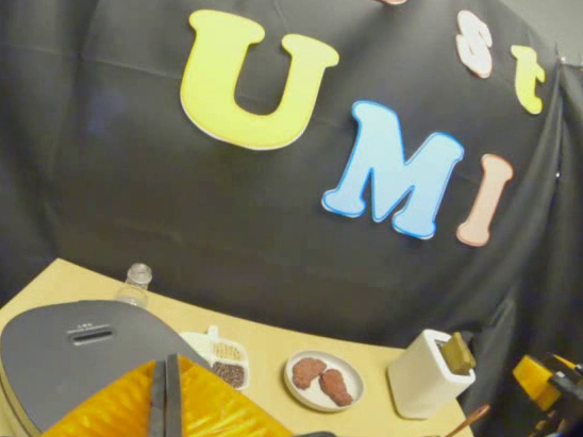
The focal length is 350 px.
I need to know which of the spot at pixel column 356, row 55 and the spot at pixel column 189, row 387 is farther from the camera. Of the spot at pixel column 356, row 55 and the spot at pixel column 189, row 387, the camera is farther from the spot at pixel column 356, row 55.
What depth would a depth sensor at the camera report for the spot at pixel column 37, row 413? From where the picture was taken, the spot at pixel column 37, row 413 is about 19.9 cm away.
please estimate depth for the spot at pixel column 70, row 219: The spot at pixel column 70, row 219 has a depth from the camera of 73.7 cm.
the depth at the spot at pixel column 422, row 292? As far as I can tell, the spot at pixel column 422, row 292 is 109.9 cm from the camera.
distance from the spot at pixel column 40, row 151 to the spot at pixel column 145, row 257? The real-world distance between the spot at pixel column 40, row 151 and the spot at pixel column 145, row 257 is approximately 41.7 cm.
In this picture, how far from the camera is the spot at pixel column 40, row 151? Relative to the camera, the spot at pixel column 40, row 151 sits at a depth of 64.1 cm.
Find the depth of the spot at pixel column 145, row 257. The camera is separated from the spot at pixel column 145, row 257 by 82.0 cm.
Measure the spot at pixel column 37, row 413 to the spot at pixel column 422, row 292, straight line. Straight-line distance, the spot at pixel column 37, row 413 to the spot at pixel column 422, row 292: 112.8 cm.
